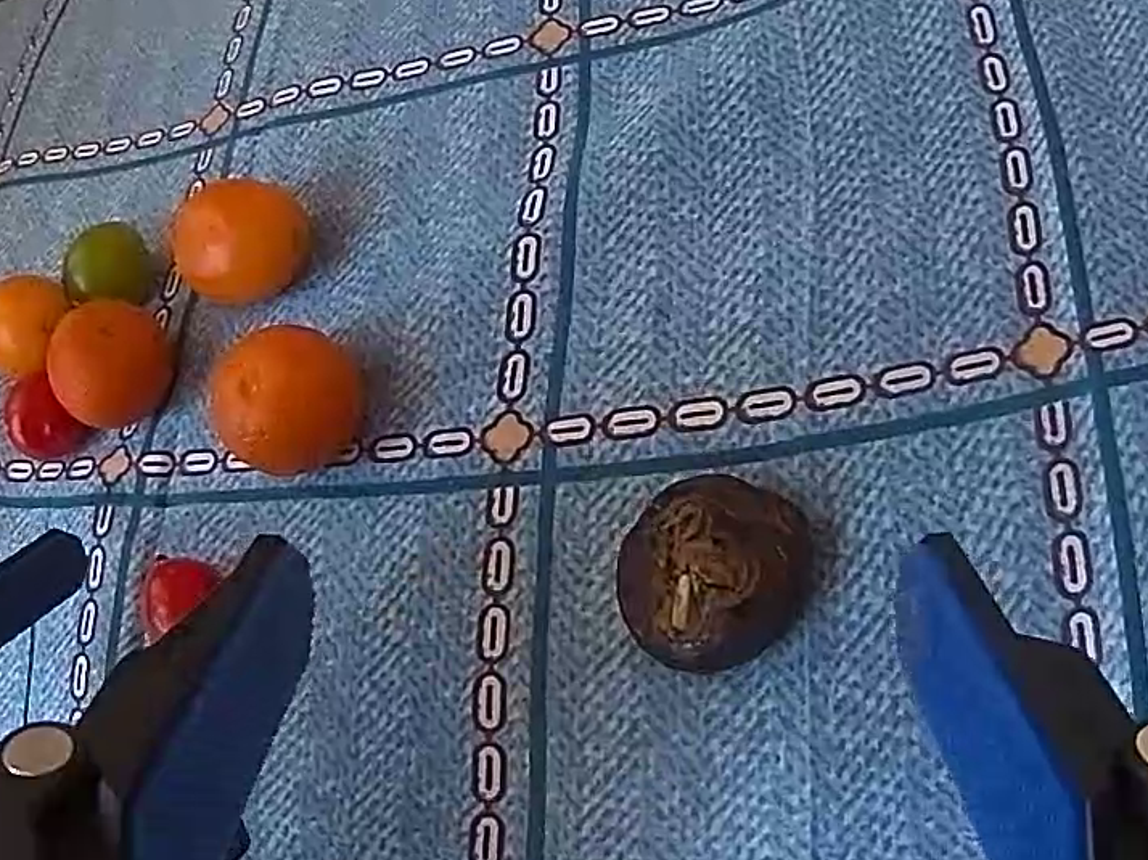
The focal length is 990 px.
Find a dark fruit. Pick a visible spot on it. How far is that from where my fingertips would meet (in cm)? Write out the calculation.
Where the fingertips would meet: at (603, 572), depth ≈ 12.9 cm
Dark fruit: at (714, 574), depth ≈ 18.2 cm
Ahead = object depth - fingertip depth = 18.2 - 12.9 = 5.3 cm
Right of the fingertips ≈ 2.2 cm
Down from the fingertips ≈ 1.6 cm
Straight-line distance = √(ahead² + right² + down²) = √(5.3² + 2.2² + 1.6²) = 6.0 cm
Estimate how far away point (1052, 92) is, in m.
0.231
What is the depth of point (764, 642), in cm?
18.5
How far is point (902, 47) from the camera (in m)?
0.253
